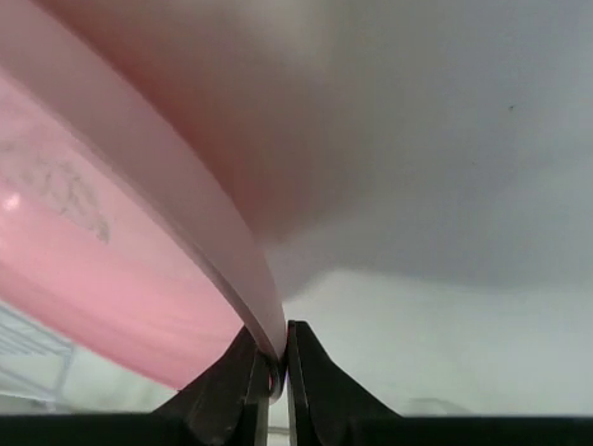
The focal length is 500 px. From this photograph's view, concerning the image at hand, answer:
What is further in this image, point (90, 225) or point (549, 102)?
point (90, 225)

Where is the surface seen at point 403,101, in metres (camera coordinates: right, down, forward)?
(0.022, -0.025, 0.105)

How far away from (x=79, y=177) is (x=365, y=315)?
11.0 centimetres

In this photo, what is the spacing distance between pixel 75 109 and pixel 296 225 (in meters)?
0.08

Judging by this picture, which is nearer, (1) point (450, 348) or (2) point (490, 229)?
(2) point (490, 229)

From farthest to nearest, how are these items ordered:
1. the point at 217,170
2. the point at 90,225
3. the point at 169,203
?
the point at 90,225 → the point at 217,170 → the point at 169,203

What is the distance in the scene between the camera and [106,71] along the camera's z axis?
0.280 ft

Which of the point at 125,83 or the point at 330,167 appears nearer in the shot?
the point at 125,83

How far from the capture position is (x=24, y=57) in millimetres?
75

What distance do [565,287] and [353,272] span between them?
6.1 centimetres

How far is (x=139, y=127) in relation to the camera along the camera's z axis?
0.09 metres

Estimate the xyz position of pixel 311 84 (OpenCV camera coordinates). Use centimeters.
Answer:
(0.3, -2.9, 10.9)

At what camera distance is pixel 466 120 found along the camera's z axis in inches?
4.07

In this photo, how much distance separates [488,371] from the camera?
193mm

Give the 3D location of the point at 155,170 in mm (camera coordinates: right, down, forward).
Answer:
(-24, -9, 86)

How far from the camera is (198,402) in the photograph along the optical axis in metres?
0.08

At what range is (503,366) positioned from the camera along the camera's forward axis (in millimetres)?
185

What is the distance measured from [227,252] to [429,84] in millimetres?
51

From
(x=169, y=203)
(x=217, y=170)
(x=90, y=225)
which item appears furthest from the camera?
(x=90, y=225)

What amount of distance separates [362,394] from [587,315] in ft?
0.30

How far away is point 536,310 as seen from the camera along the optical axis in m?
0.15

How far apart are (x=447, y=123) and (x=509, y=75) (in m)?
0.02

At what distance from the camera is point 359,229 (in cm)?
14.4
